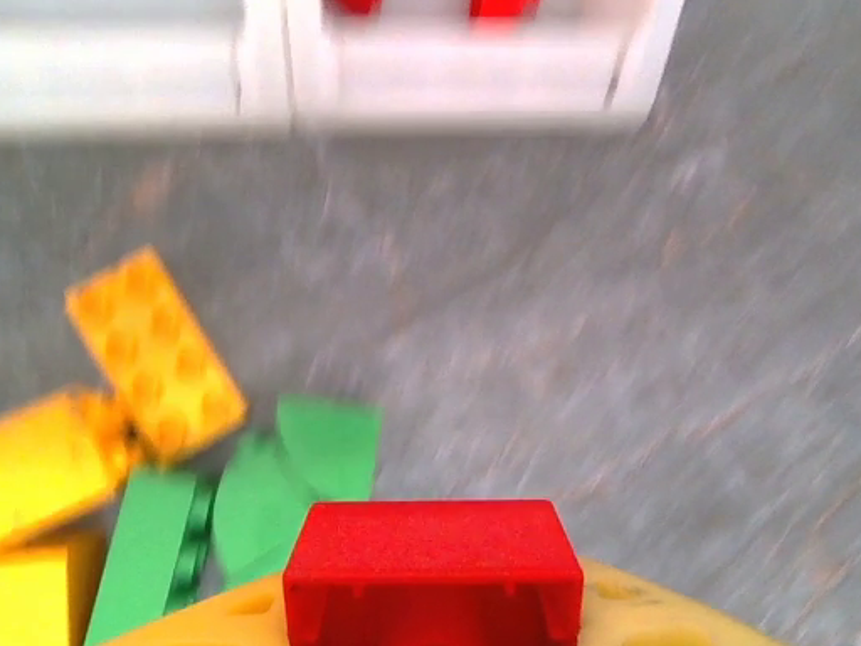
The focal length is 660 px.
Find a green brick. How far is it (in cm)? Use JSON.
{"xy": [160, 542], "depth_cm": 19.0}
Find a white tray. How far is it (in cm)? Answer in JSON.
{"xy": [36, 41], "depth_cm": 18.3}
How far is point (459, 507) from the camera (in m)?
0.08
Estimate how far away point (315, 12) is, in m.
0.19
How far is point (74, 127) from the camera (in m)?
0.20
